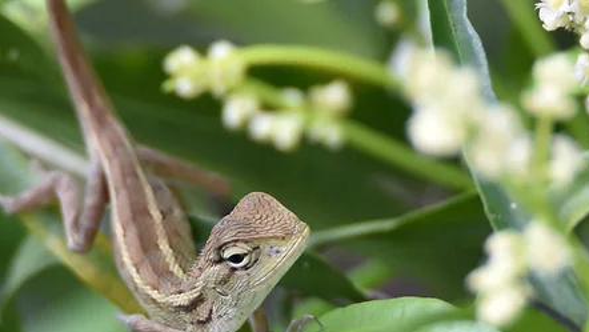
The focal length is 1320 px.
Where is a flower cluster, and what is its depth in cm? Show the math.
Location: (260, 99)
Edge pixels: (164, 63), (343, 132)
Size in the image = sqrt((343 - 164)^2 + (132 - 63)^2) = 192 px
Real size: about 2.5 cm
Distance = focal length * real size / size in the image = 1320 * 2.5 / 192 = 17.2 cm
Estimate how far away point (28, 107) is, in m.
0.201
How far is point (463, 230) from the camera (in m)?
0.174
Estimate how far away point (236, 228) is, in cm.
17.0
